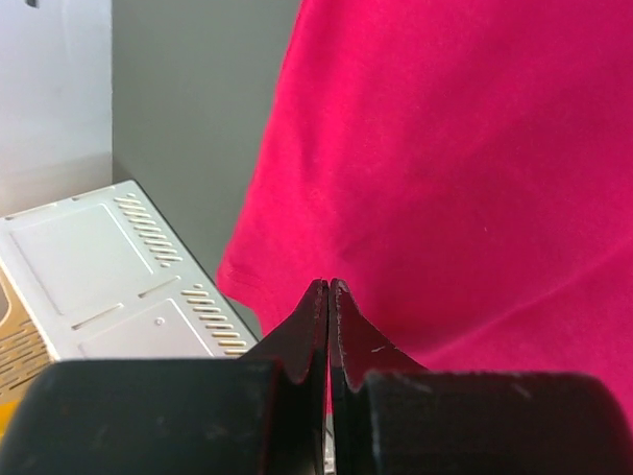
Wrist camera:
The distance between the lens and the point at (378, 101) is 5 inches.
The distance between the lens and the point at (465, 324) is 5 inches.
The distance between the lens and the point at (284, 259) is 7 inches.
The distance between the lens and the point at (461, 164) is 4 inches.
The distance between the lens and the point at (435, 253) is 5 inches.
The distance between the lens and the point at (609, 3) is 3 inches.
